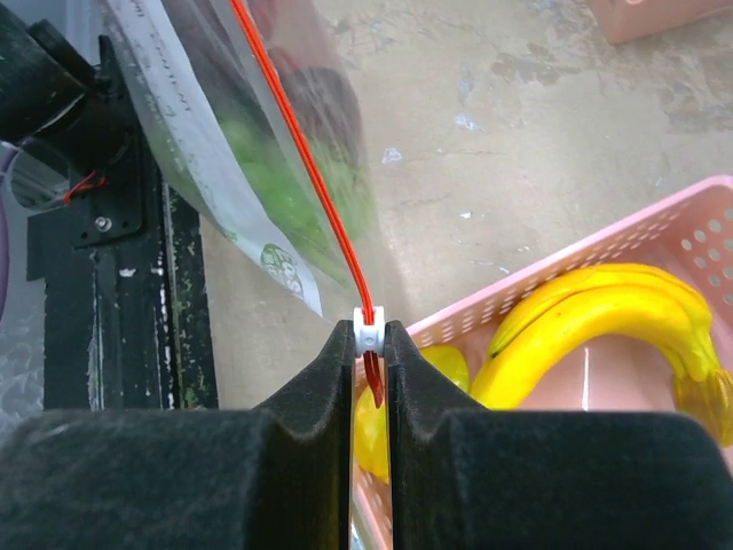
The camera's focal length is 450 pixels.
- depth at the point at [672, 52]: 38 cm
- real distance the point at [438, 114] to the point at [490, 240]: 13 cm
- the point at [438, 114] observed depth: 39 cm
